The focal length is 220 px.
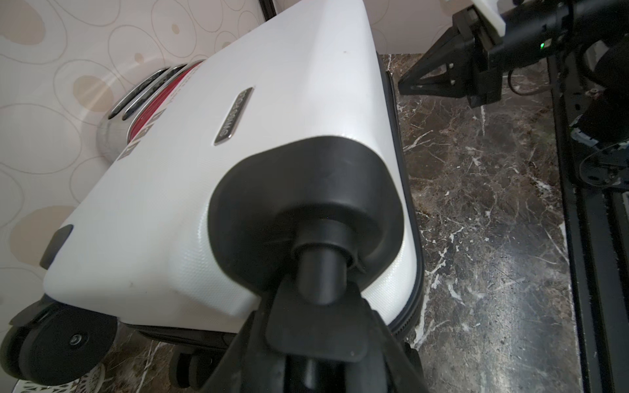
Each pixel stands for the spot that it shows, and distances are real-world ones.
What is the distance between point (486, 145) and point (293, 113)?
1.407ft

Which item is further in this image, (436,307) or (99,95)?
(99,95)

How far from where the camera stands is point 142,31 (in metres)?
0.45

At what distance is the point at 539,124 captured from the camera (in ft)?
1.28

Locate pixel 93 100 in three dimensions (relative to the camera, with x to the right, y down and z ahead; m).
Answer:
(-0.403, -0.166, 0.406)

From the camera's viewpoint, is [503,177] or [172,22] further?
[172,22]

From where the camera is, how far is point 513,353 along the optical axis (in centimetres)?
24.9

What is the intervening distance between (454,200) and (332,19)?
1.013 feet

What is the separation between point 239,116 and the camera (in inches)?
5.58

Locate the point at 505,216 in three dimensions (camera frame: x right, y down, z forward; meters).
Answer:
(0.286, 0.029, 0.325)

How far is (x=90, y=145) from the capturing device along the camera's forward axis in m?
0.41

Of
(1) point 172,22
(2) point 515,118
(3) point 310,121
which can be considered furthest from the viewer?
(1) point 172,22

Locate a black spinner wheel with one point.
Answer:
(316, 330)

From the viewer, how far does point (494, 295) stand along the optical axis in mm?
280

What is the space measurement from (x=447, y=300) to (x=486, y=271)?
67mm

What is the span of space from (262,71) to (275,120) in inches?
3.11

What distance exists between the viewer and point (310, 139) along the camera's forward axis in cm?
8.6

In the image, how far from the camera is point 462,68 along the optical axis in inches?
9.97
